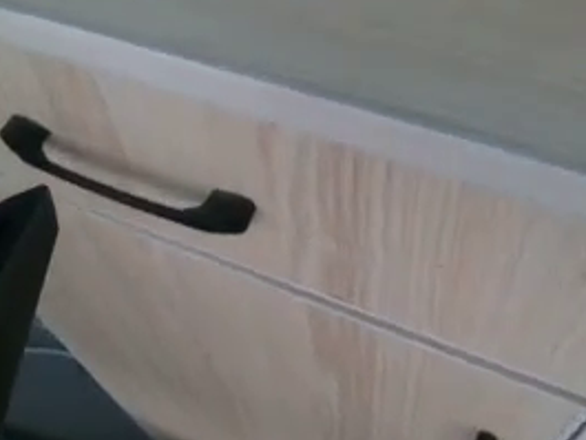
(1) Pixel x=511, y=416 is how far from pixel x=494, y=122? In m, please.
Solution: 0.247
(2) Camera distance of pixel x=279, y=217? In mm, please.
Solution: 312
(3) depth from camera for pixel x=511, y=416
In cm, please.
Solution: 41.5
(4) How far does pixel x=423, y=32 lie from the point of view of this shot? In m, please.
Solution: 0.246
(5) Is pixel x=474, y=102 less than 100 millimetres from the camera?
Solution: no
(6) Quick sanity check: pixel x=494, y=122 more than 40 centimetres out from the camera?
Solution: no
